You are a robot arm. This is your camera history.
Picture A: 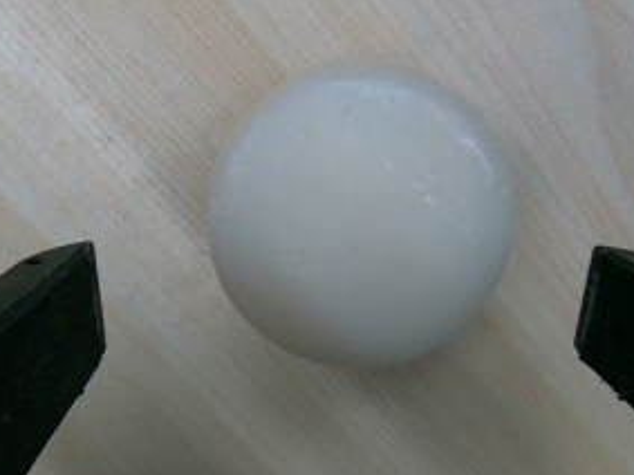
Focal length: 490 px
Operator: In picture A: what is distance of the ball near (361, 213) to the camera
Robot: ~9.6 cm
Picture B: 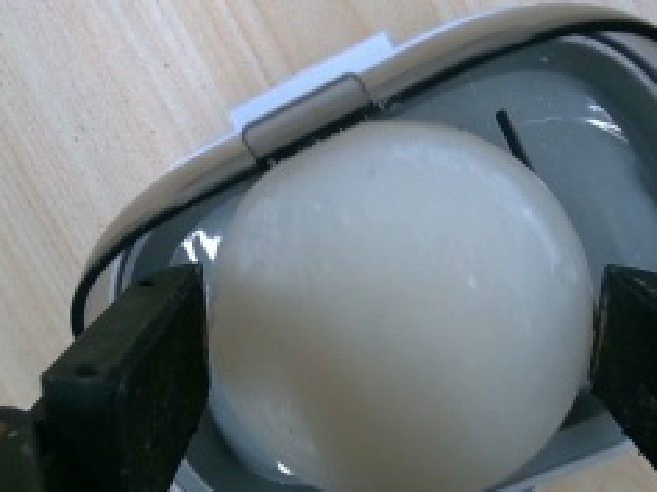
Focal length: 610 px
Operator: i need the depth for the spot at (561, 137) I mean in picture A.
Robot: ~13.0 cm
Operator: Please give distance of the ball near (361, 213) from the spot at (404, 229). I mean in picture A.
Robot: ~0.9 cm
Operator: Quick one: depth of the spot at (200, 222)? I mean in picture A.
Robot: ~13.6 cm
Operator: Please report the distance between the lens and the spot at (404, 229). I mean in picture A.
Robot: ~9.6 cm
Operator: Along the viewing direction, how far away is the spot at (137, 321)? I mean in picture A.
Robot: ~14.2 cm
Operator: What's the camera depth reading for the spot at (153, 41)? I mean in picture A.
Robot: ~12.4 cm
